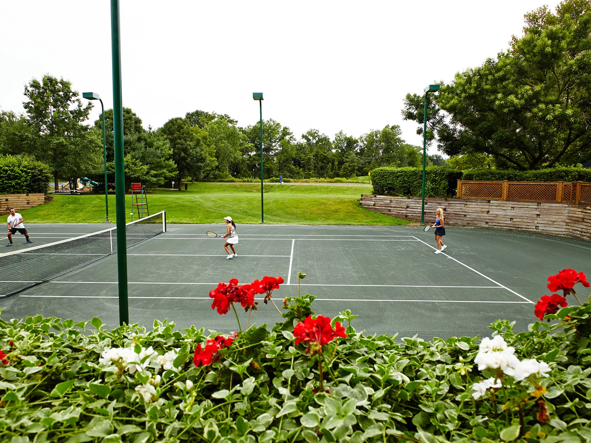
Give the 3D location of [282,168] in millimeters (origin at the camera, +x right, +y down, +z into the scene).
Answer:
(-2413, -9495, 70333)

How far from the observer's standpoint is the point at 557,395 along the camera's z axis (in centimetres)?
172

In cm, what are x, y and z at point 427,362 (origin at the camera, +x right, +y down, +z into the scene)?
(81, 87, 244)

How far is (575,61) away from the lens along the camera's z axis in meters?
19.7

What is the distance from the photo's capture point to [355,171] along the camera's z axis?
65088 mm

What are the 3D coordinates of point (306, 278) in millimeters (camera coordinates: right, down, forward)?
(278, 1504, 10423)

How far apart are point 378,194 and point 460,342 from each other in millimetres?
24961

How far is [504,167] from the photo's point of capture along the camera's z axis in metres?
25.3

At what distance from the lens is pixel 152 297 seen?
28.4 feet

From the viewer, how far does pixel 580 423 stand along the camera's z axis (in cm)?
167

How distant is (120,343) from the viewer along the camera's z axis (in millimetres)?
2486

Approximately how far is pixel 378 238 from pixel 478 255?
4591 mm

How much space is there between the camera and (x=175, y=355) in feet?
6.92

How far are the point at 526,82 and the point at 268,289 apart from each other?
24736 mm

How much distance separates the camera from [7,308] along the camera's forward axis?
7.77 m

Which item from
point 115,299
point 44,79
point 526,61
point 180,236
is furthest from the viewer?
point 44,79

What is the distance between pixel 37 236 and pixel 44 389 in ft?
62.9

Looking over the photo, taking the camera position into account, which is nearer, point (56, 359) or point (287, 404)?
point (287, 404)

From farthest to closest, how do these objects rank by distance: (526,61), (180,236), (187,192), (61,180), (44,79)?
(61,180) > (187,192) > (44,79) > (526,61) > (180,236)

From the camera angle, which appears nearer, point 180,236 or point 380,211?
point 180,236

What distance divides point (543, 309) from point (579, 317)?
0.17 metres

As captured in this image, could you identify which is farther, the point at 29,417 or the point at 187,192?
the point at 187,192

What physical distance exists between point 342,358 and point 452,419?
0.67 meters
